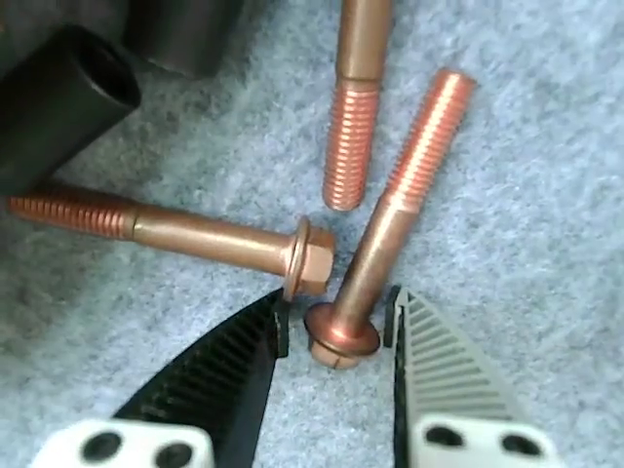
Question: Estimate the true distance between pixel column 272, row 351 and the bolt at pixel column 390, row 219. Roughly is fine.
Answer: About 46 mm apart.

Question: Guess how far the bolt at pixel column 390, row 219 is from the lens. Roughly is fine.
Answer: The camera is 102 mm from the bolt at pixel column 390, row 219.

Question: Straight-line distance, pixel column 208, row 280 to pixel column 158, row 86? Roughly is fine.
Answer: Just about 50 mm.

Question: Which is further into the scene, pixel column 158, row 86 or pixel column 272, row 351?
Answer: Pixel column 272, row 351.

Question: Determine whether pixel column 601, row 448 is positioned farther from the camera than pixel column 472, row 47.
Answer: yes

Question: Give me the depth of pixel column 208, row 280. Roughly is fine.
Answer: Approximately 117 mm.

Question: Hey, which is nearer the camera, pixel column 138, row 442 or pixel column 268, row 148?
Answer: Closer: pixel column 138, row 442

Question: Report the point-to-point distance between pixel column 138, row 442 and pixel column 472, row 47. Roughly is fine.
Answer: I'd say 94 mm.

